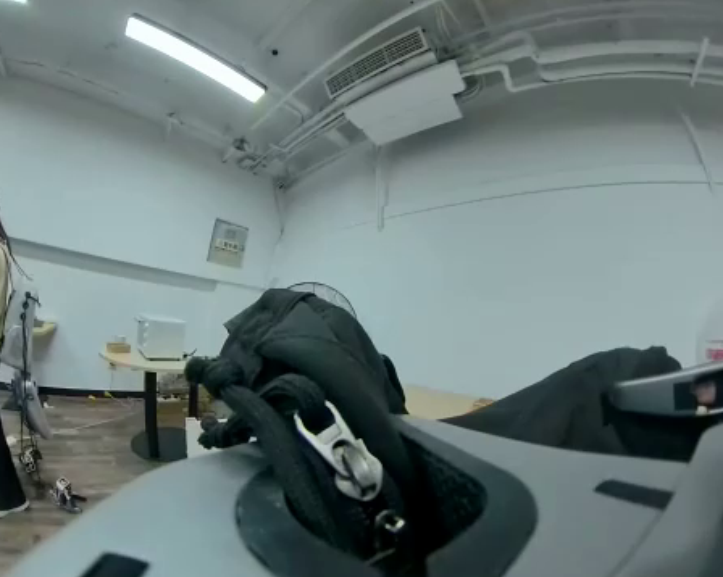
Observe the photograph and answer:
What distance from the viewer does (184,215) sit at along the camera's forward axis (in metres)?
2.540

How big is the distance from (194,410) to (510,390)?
245.6cm

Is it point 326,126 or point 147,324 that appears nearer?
point 147,324

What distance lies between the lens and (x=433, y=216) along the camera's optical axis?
1949 mm

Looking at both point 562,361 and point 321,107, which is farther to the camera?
point 321,107

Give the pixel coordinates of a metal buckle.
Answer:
(342, 456)

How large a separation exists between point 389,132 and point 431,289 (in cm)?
149.2

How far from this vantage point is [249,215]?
3.165m

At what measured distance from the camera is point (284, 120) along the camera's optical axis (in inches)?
94.85

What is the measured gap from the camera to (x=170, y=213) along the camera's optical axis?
240.7 cm

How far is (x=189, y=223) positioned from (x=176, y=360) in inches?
74.72

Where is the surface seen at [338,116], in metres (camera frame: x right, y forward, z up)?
(-0.254, 2.208, 1.767)

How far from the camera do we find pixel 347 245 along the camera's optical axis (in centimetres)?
252.2

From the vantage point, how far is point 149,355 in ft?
4.263

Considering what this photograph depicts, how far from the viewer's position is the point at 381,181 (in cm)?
233.2

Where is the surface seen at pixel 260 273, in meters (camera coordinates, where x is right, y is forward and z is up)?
(-1.422, 3.315, 0.218)

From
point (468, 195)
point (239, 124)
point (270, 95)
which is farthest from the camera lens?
point (239, 124)

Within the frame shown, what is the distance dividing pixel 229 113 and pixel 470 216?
110.61 inches
